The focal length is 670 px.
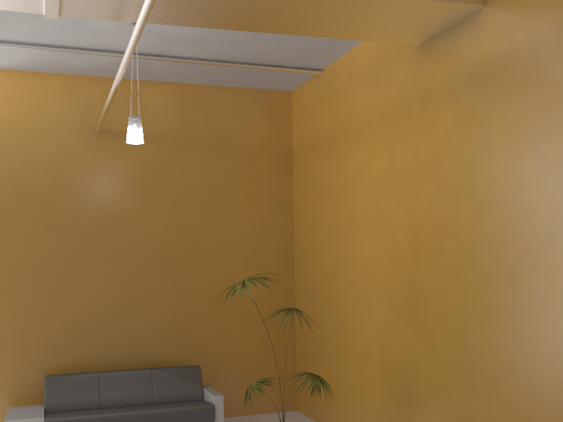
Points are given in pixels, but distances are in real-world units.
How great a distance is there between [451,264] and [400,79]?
1998 mm

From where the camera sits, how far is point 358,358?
7437 millimetres

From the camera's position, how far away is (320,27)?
5740mm

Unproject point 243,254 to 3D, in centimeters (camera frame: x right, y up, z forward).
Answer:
(-53, -60, 911)

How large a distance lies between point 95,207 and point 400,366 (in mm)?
4343

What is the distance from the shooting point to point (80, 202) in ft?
27.7

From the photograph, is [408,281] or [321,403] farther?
[321,403]

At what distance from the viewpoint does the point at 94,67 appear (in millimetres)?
8234

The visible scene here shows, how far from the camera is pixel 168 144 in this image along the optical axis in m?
8.89

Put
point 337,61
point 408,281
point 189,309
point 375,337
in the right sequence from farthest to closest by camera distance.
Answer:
point 189,309 → point 337,61 → point 375,337 → point 408,281

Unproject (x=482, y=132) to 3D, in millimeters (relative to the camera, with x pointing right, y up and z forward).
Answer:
(1623, 635, 5426)

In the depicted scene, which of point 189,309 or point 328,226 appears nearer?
point 328,226

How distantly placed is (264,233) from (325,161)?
1.50 metres

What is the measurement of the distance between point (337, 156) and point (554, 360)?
4008 millimetres

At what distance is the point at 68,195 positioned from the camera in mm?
8395

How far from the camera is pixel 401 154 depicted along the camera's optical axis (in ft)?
21.7

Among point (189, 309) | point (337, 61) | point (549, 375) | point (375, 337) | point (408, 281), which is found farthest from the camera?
point (189, 309)

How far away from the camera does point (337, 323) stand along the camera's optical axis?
799 cm

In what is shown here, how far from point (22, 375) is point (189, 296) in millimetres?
2263

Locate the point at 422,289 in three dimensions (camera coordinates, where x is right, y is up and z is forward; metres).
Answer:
(1.32, -0.73, 6.22)

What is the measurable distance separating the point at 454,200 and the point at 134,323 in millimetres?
4639

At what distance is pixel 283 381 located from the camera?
30.1ft

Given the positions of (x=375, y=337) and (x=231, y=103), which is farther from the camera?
(x=231, y=103)
